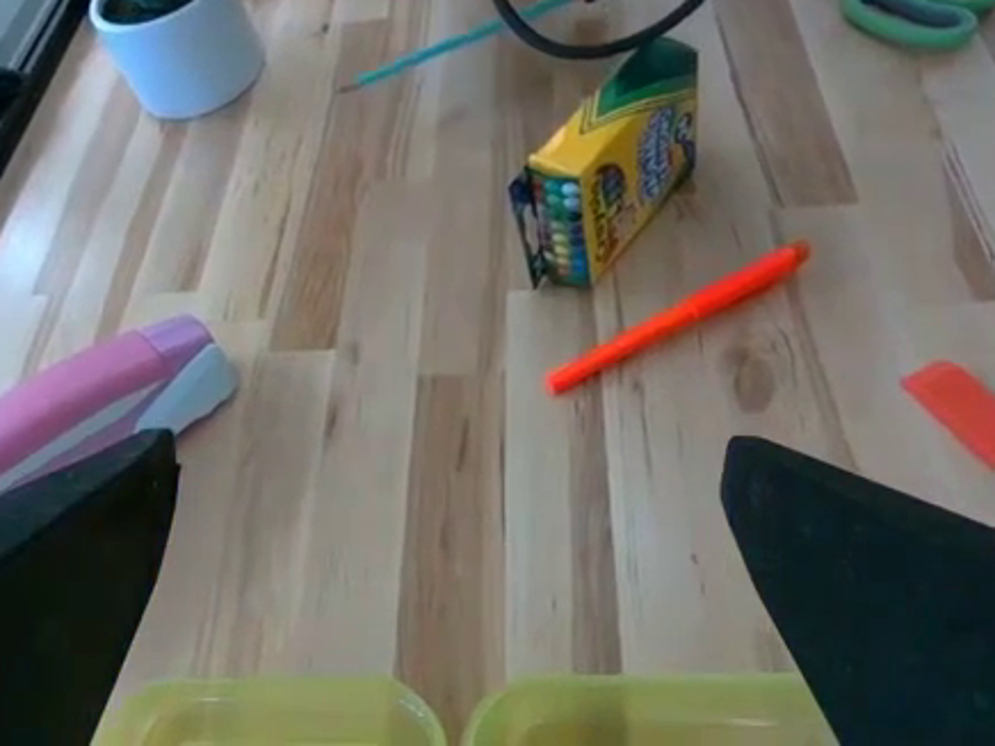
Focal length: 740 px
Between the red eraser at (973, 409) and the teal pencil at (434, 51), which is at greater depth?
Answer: teal pencil
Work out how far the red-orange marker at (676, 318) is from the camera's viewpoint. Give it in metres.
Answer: 0.353
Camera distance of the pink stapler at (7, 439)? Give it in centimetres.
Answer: 31.5
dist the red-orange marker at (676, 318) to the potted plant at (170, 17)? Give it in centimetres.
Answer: 37.0
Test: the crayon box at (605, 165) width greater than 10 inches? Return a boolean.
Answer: false
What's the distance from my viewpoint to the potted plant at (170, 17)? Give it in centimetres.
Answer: 48.2
